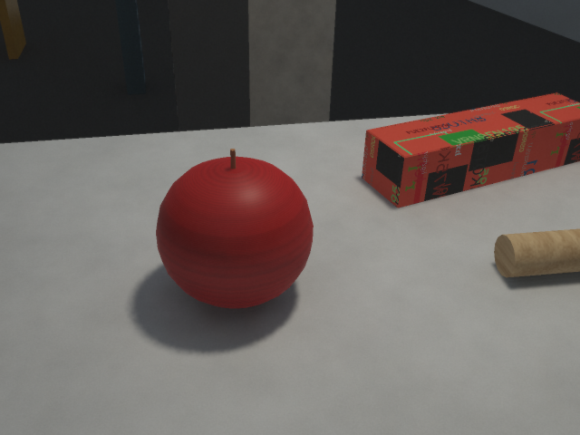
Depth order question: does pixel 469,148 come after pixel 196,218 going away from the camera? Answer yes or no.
Yes.

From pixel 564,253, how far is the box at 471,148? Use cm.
About 10.7 cm.

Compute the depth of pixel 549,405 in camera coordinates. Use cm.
About 27.7 cm.

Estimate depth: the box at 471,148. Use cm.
About 42.1 cm.

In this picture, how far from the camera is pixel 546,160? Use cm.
About 46.4 cm.

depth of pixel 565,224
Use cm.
About 40.6 cm.

